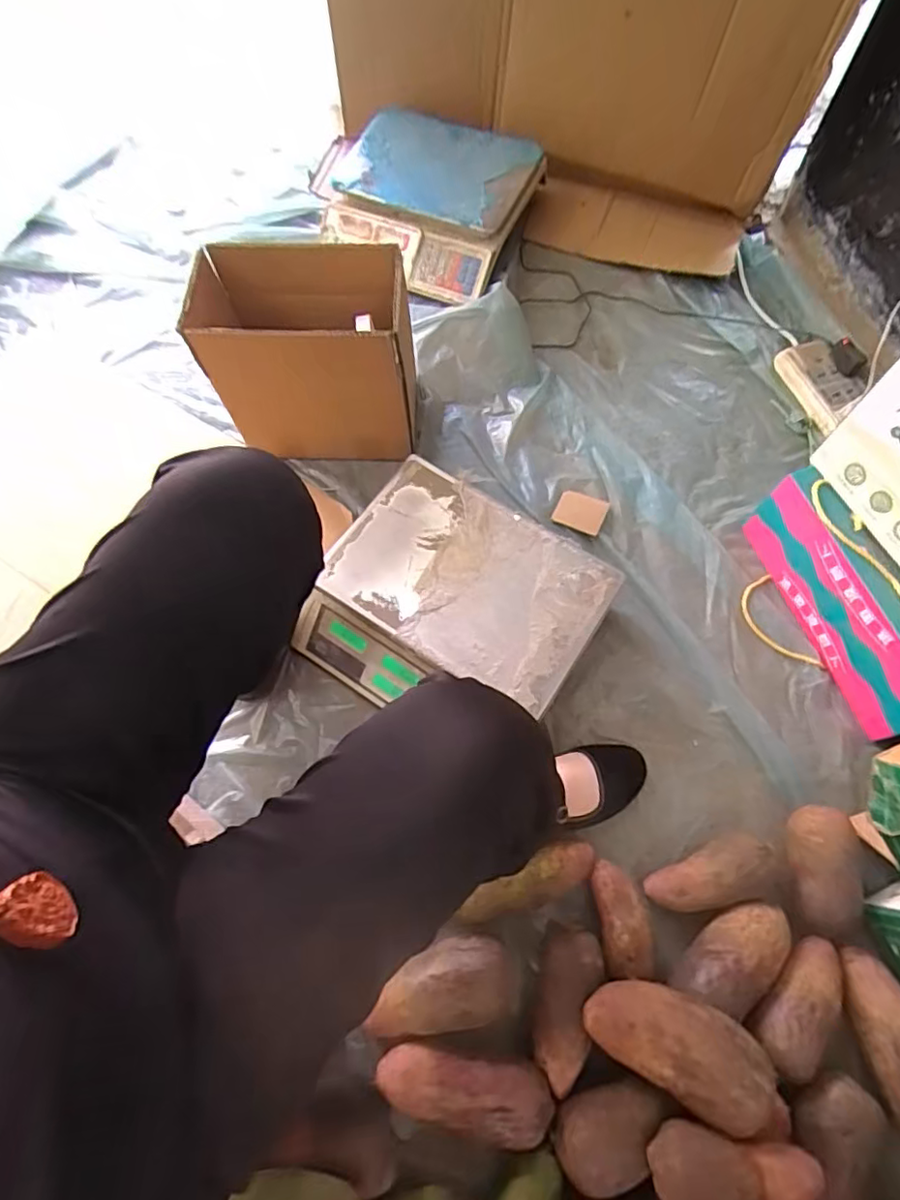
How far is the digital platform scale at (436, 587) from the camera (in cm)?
76.7
